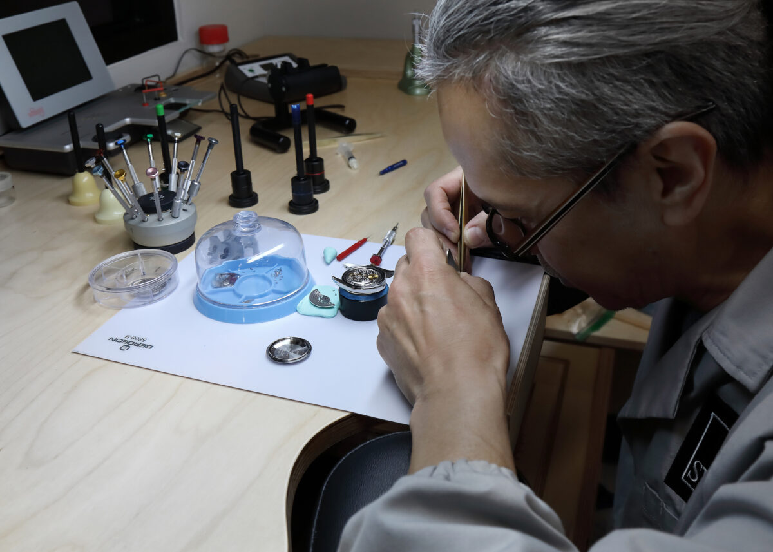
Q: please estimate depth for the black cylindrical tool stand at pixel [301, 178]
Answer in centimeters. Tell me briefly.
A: Maybe 95.1 centimetres.
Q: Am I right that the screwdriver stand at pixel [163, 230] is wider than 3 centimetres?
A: yes
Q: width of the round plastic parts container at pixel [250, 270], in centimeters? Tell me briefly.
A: Around 10.0 centimetres, I'd say.
